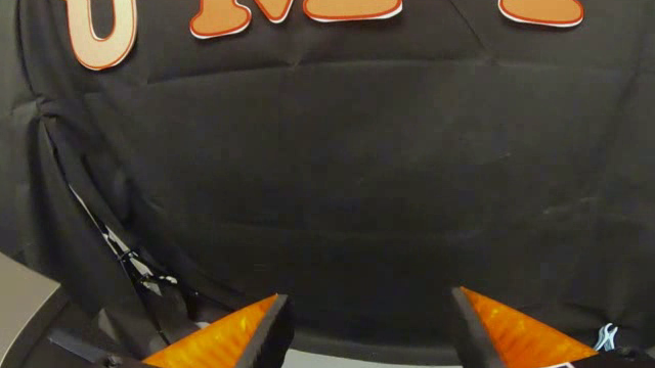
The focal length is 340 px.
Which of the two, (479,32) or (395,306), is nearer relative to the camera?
(479,32)

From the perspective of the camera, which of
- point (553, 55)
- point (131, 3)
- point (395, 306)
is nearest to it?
point (553, 55)

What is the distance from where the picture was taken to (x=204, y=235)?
931mm

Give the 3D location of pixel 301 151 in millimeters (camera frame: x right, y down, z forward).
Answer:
(-53, -74, 673)

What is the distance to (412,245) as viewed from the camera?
754 mm

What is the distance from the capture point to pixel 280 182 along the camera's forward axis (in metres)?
0.73

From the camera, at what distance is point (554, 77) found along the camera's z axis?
46.6 centimetres

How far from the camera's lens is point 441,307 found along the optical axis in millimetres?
871

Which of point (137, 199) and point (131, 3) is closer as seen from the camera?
point (131, 3)

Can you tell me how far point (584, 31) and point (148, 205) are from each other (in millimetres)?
1208

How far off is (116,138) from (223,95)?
1.402ft

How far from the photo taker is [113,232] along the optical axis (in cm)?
102.8

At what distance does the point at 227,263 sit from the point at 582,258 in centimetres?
101.9

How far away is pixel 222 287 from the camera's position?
1112mm

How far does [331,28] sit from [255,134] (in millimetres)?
289

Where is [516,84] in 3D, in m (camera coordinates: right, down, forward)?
(0.326, -0.200, 0.494)

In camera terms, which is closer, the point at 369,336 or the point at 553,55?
the point at 553,55

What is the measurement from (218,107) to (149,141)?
259 millimetres

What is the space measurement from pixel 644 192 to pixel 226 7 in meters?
1.03

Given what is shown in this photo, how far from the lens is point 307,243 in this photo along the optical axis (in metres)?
0.83

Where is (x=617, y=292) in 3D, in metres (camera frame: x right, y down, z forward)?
(0.895, 0.419, 0.706)

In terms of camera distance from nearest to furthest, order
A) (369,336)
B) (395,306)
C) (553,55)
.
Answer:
(553,55) → (395,306) → (369,336)

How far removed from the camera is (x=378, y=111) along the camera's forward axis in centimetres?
58.7
